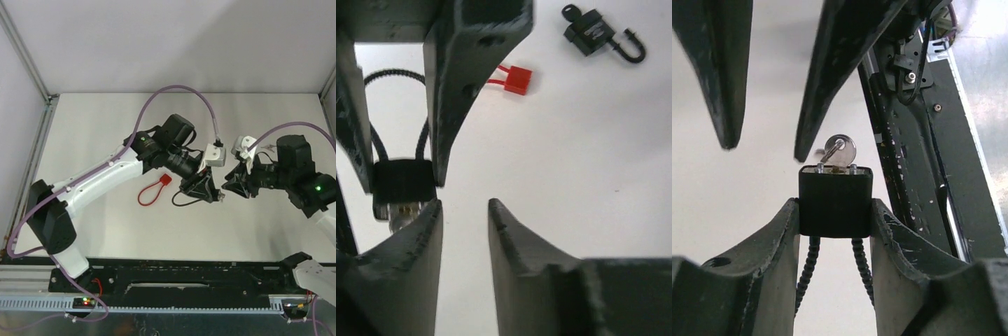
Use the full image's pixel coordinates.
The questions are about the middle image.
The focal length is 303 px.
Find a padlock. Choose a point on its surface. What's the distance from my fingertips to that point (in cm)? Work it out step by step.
Where the fingertips would meet: pixel (464, 204), depth ≈ 14.9 cm
Padlock: pixel (589, 32), depth ≈ 41.8 cm
Forward = object depth − fingertip depth = 41.8 − 14.9 = 26.9 cm
Right of the fingertips ≈ 17.4 cm
Down from the fingertips ≈ -20.8 cm
Total distance = √(forward² + right² + down²) = √(26.9² + 17.4² + (-20.8)²) = 38.2 cm
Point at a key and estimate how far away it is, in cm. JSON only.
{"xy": [401, 214], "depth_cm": 15.4}
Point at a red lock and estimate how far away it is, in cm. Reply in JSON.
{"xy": [516, 78], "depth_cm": 41.4}
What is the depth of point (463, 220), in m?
0.382
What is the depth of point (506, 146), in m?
0.406
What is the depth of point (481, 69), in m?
0.107
